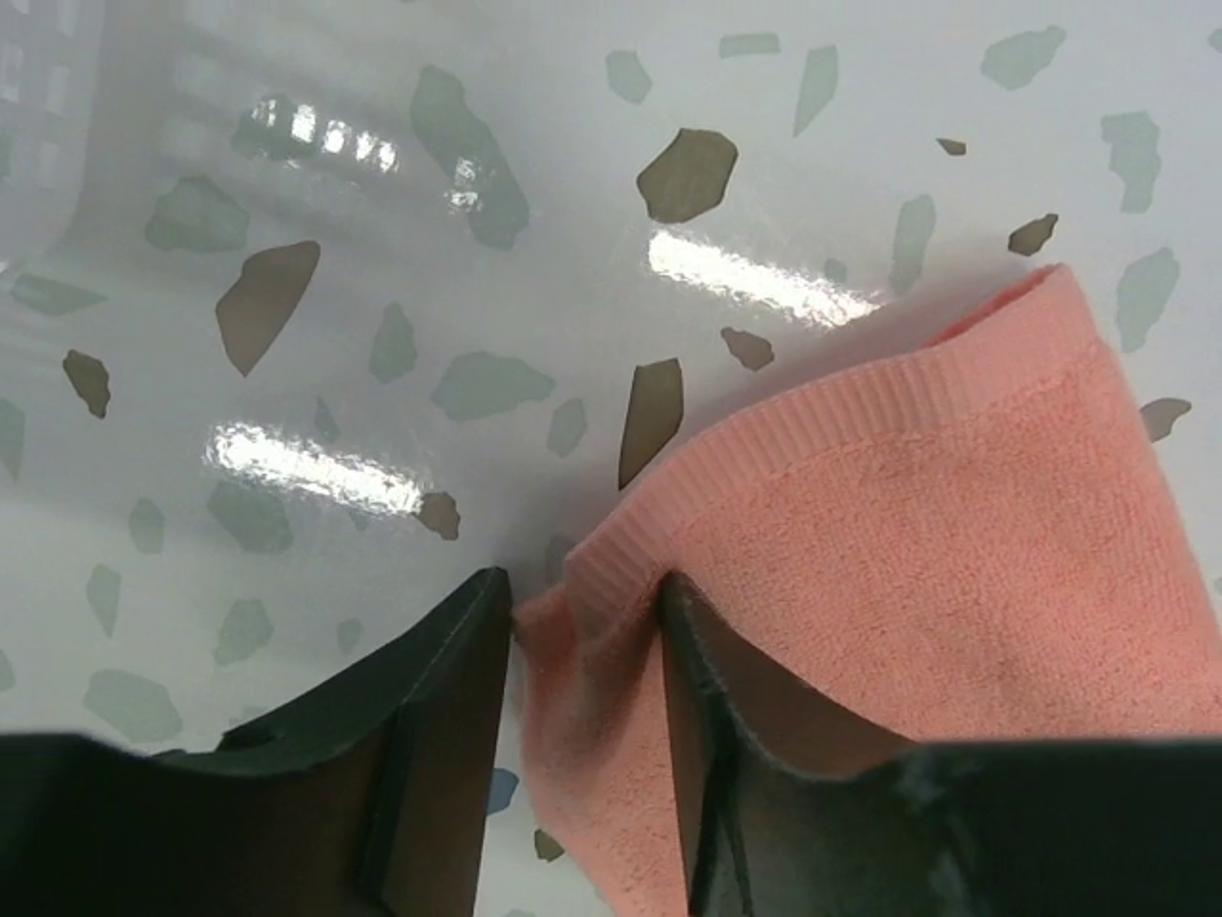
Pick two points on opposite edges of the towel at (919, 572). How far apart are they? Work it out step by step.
True size ≈ 13.4 cm
Edges: (526, 707), (1167, 488)
Apparent size = √((1167 - 526)² + (707 - 488)²) = 677 px
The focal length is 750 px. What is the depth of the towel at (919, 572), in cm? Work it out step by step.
Depth = focal length · true size / apparent size = 750 · 13.4 / 677 = 14.8 cm
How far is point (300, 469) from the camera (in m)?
0.143
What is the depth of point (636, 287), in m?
0.138
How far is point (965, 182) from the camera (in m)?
0.137
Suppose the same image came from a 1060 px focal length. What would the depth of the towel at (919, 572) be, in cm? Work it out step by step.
Depth = focal length · true size / apparent size = 1060 · 13.4 / 677 = 21.0 cm
